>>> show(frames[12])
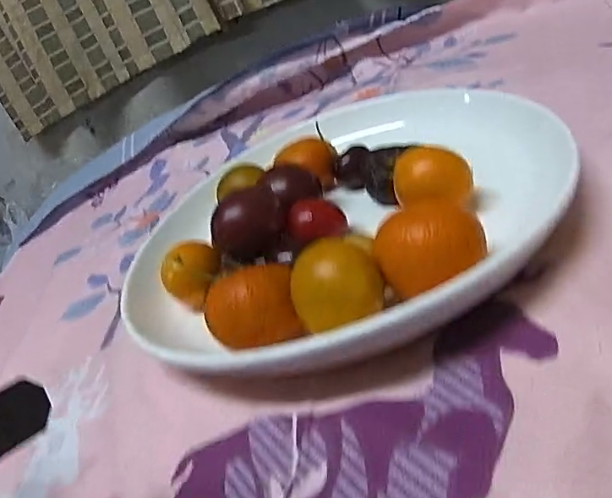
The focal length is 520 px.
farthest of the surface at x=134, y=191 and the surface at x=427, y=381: the surface at x=134, y=191
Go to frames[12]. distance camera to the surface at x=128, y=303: 27.1cm
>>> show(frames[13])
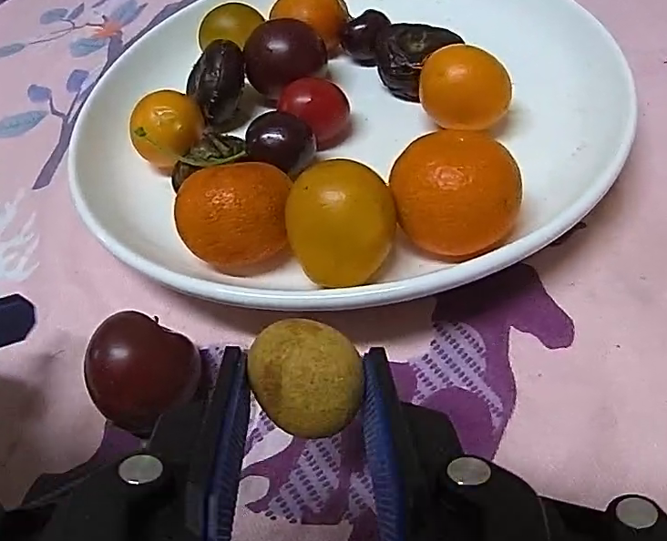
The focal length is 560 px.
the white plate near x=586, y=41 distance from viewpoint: 23.0cm
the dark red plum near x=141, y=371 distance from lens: 16.0cm
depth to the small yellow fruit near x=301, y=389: 11.0cm
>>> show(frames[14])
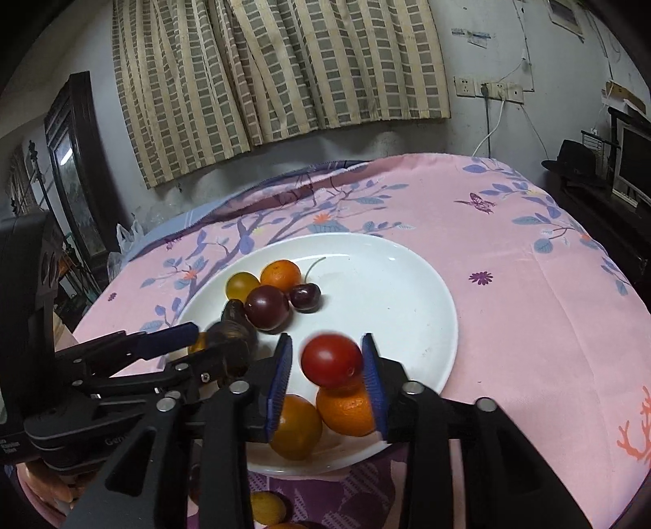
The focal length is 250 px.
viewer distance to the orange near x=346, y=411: 12.4cm
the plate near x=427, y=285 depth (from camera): 20.6cm
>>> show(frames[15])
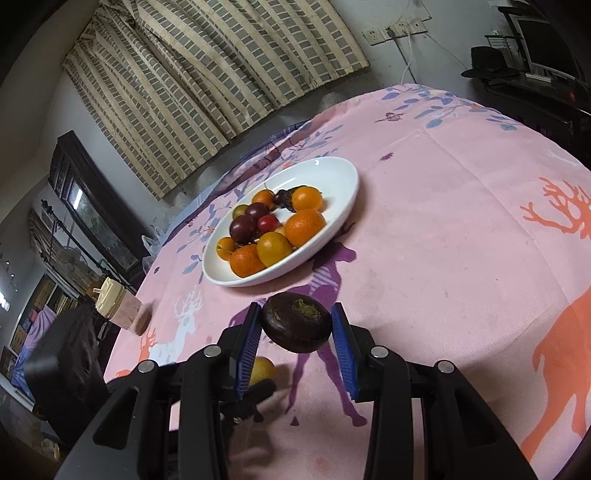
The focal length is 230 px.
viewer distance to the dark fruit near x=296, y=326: 10.7cm
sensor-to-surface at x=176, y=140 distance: 103.0cm
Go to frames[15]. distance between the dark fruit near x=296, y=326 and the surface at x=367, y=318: 8.0cm
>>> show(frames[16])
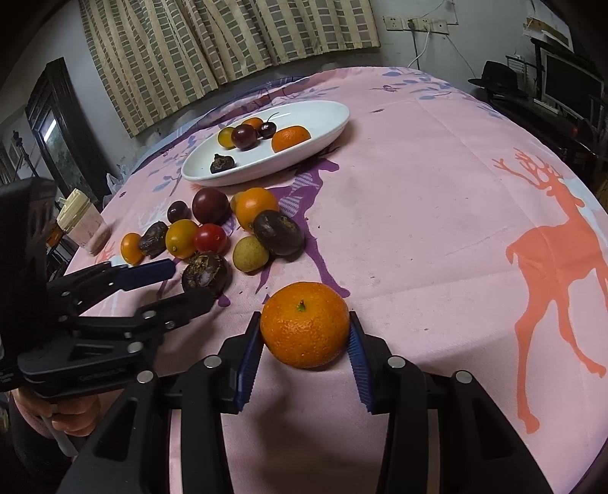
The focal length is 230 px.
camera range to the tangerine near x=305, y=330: 9.5cm
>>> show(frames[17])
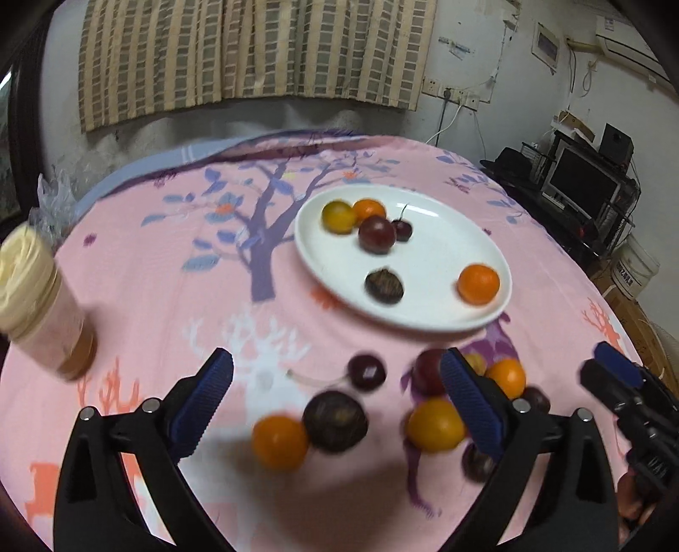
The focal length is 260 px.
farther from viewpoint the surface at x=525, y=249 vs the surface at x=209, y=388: the surface at x=525, y=249
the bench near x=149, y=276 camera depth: 22.5cm
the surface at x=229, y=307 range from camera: 21.8cm
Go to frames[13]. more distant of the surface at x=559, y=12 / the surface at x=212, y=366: the surface at x=559, y=12
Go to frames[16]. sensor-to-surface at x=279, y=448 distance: 8.8cm
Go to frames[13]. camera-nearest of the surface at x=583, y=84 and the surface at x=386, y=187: the surface at x=386, y=187
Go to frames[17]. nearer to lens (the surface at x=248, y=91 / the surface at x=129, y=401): the surface at x=129, y=401
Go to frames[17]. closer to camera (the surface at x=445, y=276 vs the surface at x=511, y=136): the surface at x=445, y=276
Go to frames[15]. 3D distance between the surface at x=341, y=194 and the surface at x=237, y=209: 17.6cm
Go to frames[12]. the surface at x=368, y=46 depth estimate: 57.7cm
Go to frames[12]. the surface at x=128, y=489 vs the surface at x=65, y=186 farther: the surface at x=65, y=186
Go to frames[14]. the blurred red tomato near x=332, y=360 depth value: 10.2cm
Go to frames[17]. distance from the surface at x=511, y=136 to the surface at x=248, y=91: 133.7cm
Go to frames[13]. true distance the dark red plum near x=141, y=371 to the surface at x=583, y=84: 21.5cm
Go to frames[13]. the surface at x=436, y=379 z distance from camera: 17.5cm
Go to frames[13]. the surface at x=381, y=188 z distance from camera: 17.2cm
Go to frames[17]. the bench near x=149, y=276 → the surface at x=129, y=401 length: 13.7cm
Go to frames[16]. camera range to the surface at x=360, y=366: 8.3cm
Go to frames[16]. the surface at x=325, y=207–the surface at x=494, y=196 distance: 15.1cm
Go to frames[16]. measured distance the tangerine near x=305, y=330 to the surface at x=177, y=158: 54.3cm
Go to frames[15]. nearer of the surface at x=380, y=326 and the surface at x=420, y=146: the surface at x=380, y=326
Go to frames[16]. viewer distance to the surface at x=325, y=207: 19.5cm
